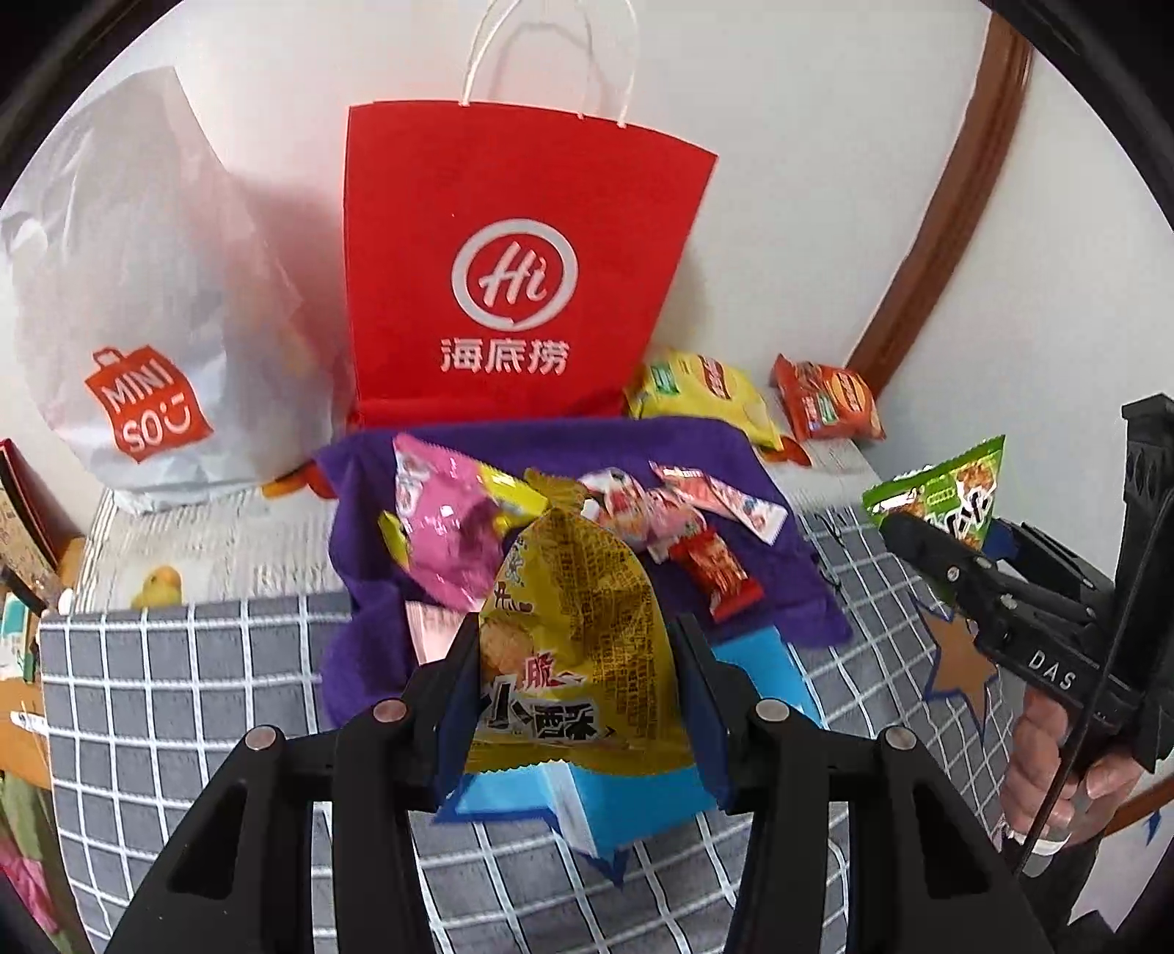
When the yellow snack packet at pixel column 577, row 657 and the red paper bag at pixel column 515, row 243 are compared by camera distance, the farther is the red paper bag.
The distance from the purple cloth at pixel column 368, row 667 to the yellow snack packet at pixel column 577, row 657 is 17.2 cm.
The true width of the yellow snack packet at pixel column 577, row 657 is 4.4 cm.
